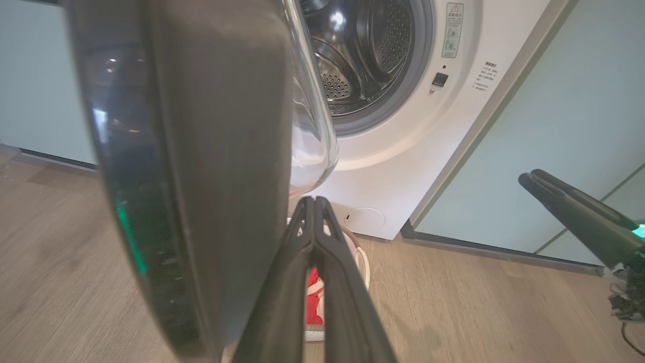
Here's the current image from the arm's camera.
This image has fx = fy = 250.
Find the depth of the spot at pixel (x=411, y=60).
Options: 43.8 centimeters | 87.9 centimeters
43.8 centimeters

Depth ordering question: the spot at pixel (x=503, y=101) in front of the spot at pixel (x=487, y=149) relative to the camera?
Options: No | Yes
Yes

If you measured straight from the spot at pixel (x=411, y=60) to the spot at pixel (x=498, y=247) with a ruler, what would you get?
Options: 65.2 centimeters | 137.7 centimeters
65.2 centimeters

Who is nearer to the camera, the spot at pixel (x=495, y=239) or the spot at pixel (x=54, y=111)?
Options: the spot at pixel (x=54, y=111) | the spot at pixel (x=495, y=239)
the spot at pixel (x=54, y=111)

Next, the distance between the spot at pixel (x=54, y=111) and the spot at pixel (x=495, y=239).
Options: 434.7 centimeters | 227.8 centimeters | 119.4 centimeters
119.4 centimeters

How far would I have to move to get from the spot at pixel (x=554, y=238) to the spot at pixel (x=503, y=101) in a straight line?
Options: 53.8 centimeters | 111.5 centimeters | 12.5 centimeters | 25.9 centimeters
53.8 centimeters

